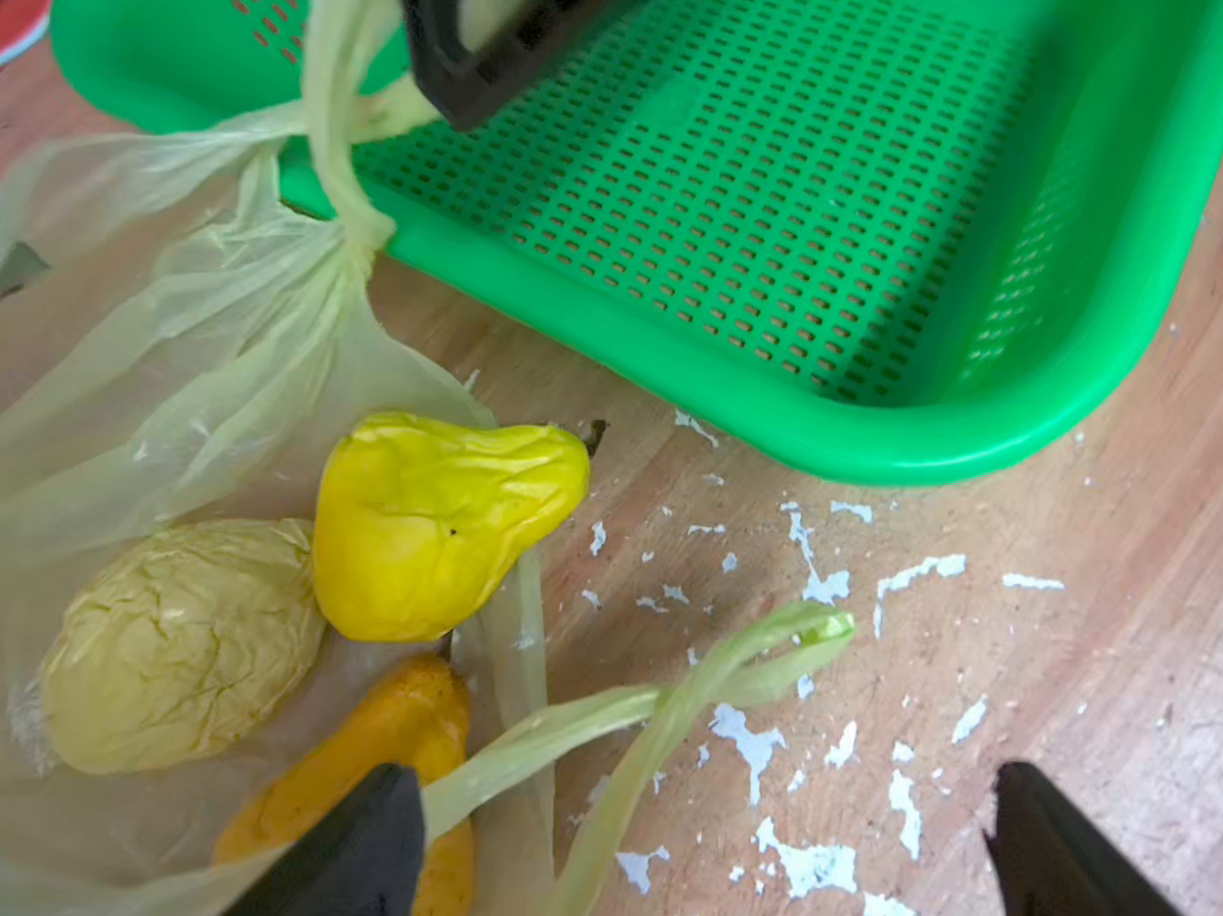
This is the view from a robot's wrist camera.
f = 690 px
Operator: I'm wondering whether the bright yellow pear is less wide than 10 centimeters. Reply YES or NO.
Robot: YES.
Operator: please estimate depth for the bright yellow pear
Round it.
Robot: Approximately 21 centimeters.
